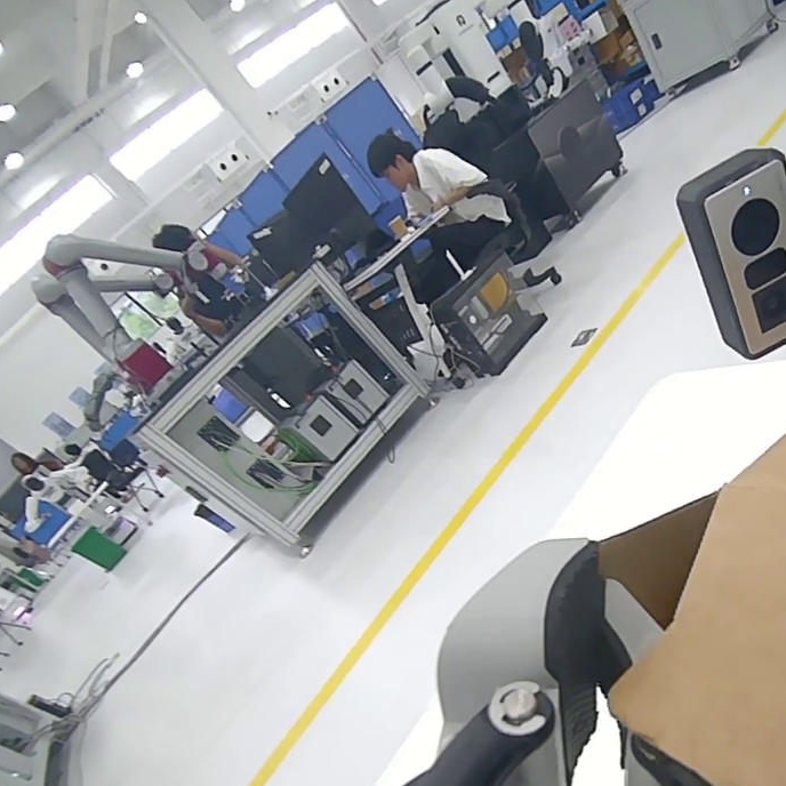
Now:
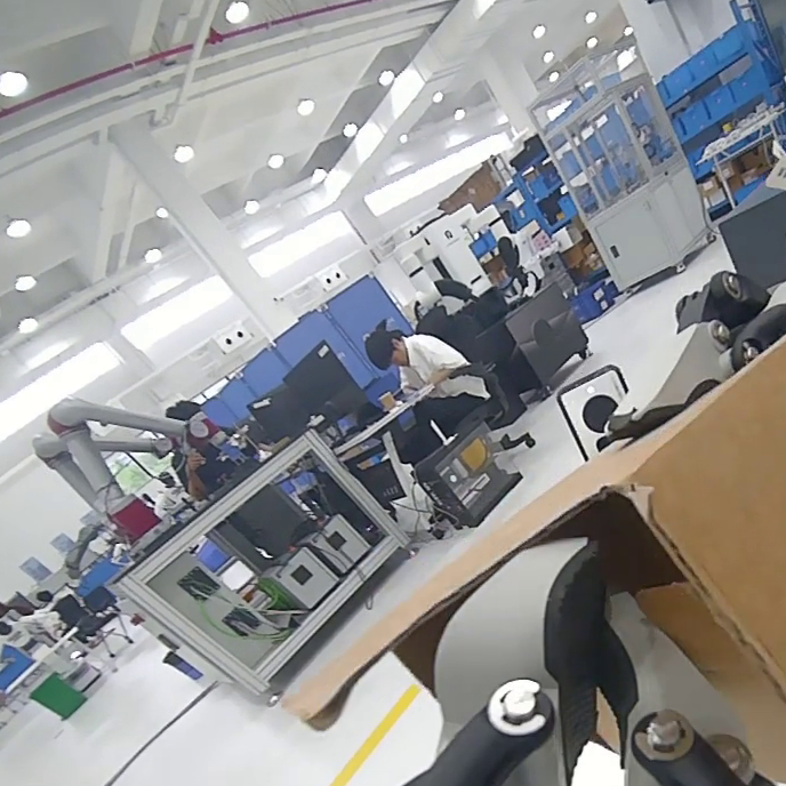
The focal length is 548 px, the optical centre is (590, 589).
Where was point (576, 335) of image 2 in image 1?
[609, 147]
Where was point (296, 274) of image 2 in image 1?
[290, 82]
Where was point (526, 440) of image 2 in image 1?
[551, 276]
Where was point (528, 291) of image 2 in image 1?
[554, 92]
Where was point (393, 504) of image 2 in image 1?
[410, 349]
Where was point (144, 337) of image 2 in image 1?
[134, 166]
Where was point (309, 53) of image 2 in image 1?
out of view
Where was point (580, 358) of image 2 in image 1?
[613, 176]
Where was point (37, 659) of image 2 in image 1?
[73, 514]
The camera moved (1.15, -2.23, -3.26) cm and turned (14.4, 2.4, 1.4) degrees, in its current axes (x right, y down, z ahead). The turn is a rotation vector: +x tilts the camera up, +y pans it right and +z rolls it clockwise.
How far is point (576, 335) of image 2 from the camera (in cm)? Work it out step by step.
Same point in image 1: (609, 147)
Lens distortion: too large to triangulate
Depth ≈ 430.2 cm
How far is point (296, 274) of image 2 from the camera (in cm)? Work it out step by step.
Same point in image 1: (290, 82)
Lens distortion: too large to triangulate
Depth ≈ 692.8 cm
